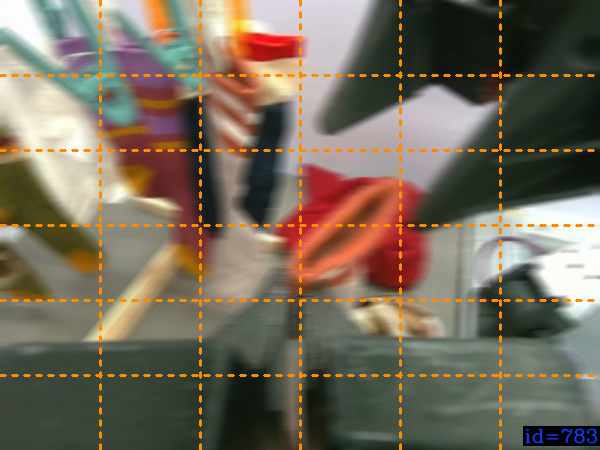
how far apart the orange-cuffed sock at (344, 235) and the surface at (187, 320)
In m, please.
About 0.475 m.
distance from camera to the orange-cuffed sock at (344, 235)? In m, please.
About 0.136 m.
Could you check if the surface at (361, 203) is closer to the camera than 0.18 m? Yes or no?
Yes.
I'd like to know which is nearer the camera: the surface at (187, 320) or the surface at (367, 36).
The surface at (367, 36).
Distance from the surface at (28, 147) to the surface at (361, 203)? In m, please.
About 0.452 m.
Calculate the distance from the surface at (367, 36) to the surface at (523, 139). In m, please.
About 0.101 m.
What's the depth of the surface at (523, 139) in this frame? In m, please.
About 0.149 m.
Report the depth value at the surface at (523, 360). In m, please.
About 0.033 m.
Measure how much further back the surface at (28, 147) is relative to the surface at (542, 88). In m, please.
About 0.312 m.
